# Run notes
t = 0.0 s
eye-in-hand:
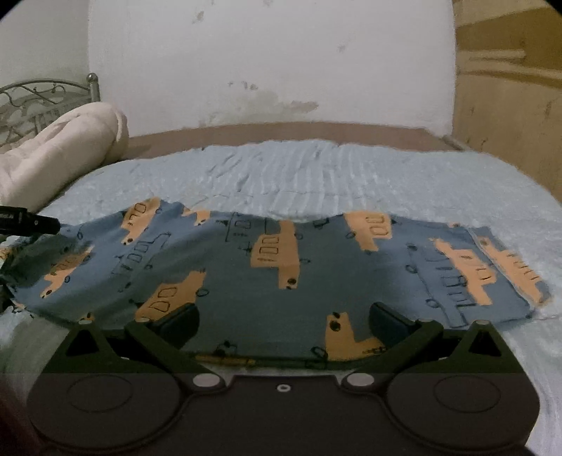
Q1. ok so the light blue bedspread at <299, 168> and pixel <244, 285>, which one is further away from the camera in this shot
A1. The light blue bedspread at <299, 168>.

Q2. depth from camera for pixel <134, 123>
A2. 147.1 cm.

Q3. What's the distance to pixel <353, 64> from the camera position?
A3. 108.5 cm.

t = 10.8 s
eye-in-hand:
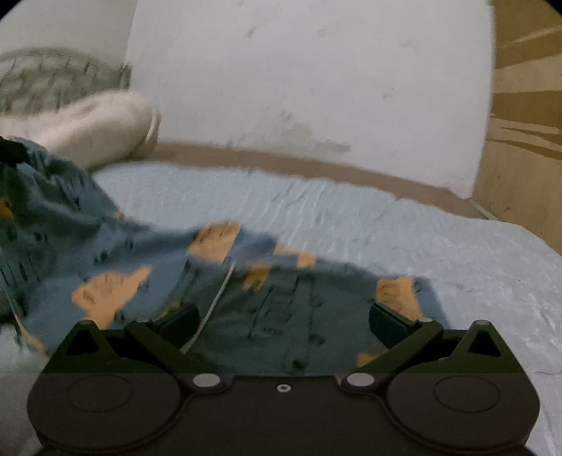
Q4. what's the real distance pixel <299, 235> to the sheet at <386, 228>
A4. 15.1 cm.

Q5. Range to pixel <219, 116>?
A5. 139.4 cm.

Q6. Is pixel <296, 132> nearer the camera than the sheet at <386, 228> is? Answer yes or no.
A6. No.

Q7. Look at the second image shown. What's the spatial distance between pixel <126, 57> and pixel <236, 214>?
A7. 194.7 cm.

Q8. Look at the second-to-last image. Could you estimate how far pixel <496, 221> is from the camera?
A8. 27.3 cm.

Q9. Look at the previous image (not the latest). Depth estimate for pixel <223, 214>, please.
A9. 30.7 cm.

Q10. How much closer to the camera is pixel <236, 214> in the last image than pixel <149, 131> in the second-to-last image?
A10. 109.0 cm.

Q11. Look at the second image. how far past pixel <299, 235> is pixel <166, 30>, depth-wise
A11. 85.8 cm.

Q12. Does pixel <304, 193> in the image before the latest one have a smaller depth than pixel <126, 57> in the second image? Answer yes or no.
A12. Yes.

